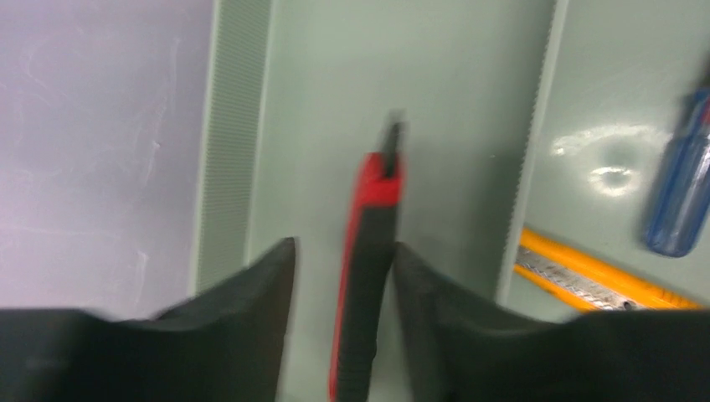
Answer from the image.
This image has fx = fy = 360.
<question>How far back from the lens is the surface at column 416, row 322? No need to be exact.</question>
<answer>Roughly 96 mm.</answer>
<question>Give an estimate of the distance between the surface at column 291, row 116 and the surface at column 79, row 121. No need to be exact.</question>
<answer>Roughly 222 mm.</answer>
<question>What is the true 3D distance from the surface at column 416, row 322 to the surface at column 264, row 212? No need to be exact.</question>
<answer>Roughly 159 mm.</answer>
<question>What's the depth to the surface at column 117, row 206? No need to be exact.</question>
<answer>Roughly 352 mm.</answer>
